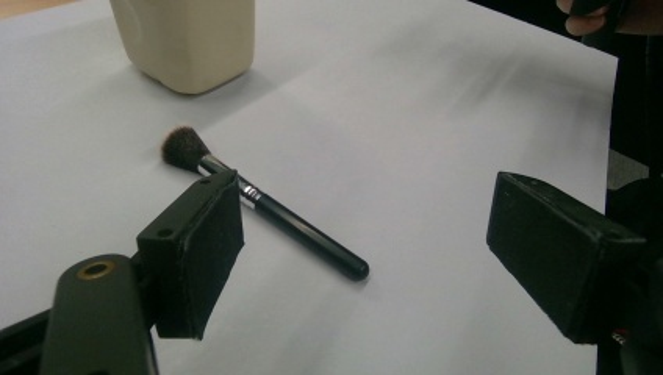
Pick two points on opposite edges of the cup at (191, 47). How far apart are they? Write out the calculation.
Physical size ≈ 9.6 cm
Edges: (124, 47), (254, 47)
Size in the image = 254 − 124 = 130 px
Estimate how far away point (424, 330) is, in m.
0.176
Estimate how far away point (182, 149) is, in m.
0.211
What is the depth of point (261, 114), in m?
0.267
